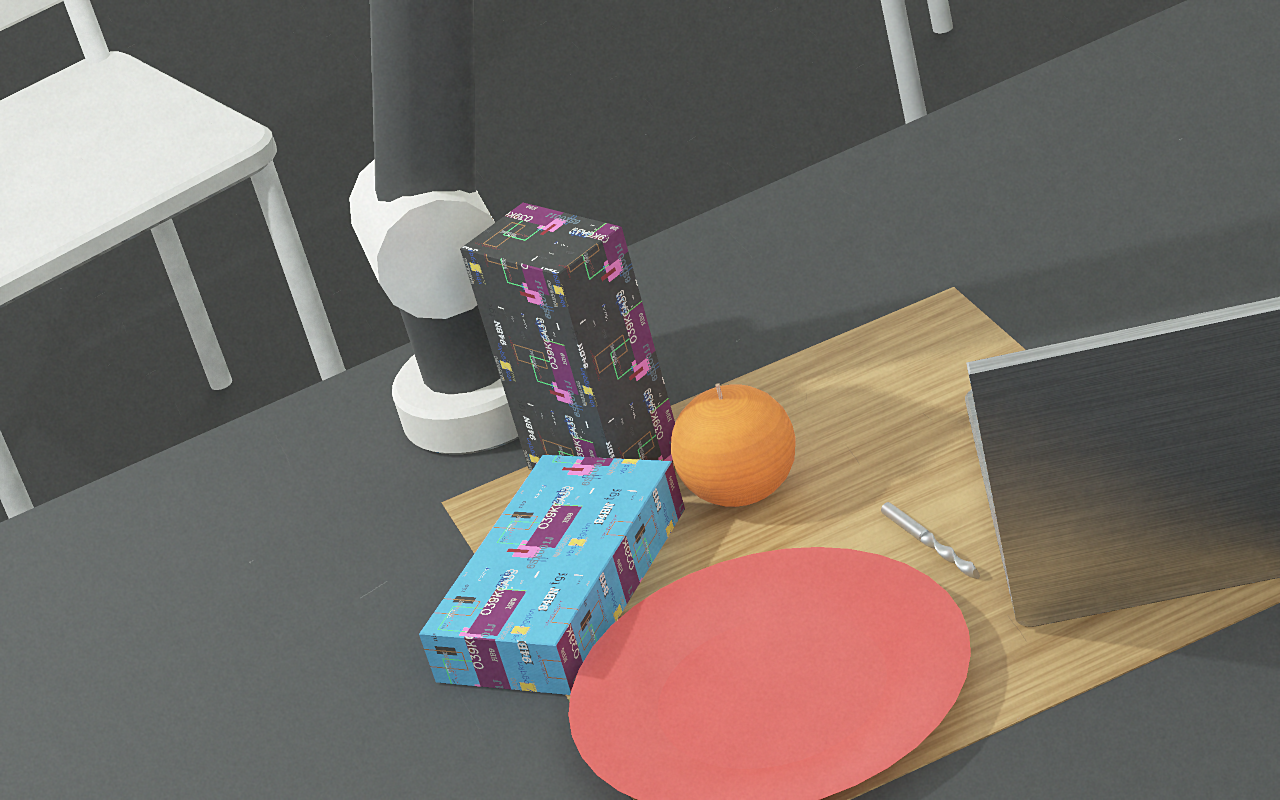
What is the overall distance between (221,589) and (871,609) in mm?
437

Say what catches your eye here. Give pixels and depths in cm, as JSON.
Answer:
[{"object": "plate", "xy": [770, 678], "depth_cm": 150.5}]

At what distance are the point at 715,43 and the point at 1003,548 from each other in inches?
98.44

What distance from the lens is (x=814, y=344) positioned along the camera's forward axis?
5.880 ft

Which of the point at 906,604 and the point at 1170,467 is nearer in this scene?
the point at 1170,467

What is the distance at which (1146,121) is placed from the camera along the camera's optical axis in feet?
6.353

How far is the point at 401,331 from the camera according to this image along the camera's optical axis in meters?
3.391

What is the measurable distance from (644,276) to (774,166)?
1.627m

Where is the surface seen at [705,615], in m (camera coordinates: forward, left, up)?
(1.558, -0.038, -0.124)

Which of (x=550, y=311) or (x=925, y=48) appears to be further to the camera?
(x=925, y=48)

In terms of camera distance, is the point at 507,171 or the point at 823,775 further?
the point at 507,171

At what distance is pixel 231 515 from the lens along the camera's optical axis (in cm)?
178.4

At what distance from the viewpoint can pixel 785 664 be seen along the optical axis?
59.54 inches

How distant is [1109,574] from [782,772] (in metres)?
0.208

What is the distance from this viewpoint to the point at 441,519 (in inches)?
67.82

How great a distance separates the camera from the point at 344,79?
406.4cm

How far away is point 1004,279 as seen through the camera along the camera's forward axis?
5.920 ft

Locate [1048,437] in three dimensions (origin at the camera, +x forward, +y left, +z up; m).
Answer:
(1.376, -0.207, -0.019)
